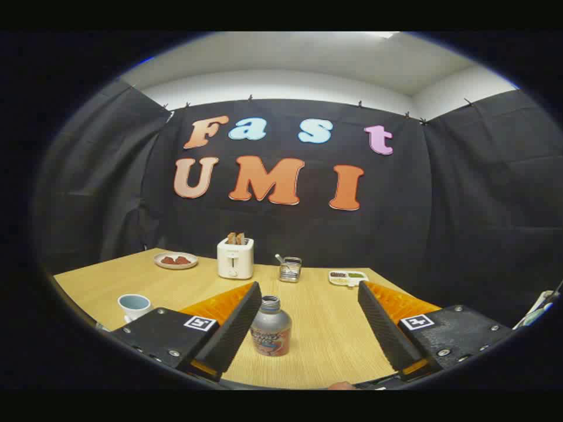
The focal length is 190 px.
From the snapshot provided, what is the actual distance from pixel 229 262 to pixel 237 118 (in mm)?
1015

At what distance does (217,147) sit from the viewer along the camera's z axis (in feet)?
3.537

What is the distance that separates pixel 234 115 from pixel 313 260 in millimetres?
1161

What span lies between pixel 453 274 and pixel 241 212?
1243 millimetres

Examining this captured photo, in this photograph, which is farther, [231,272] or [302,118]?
[302,118]

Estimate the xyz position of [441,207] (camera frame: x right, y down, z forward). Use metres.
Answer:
(0.931, -0.027, 0.814)

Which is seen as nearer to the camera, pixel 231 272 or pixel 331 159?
pixel 231 272

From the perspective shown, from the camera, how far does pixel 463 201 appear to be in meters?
0.655

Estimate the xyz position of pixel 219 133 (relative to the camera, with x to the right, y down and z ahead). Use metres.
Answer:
(-0.418, -0.572, 1.090)

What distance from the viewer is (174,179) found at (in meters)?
1.102

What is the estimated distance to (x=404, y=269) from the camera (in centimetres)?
85.5

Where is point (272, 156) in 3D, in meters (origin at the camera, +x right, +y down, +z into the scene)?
(-0.057, -0.352, 1.022)

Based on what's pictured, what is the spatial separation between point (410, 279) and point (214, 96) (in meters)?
2.275

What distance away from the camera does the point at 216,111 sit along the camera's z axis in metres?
1.122

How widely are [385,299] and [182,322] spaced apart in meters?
0.126

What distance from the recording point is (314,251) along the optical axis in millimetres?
939

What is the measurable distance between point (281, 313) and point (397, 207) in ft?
3.043

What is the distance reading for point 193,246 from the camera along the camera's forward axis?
103.5 centimetres

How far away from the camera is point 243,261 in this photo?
27.36 inches

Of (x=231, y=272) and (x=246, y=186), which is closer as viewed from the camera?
(x=231, y=272)

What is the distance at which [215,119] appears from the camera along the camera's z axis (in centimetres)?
111.2
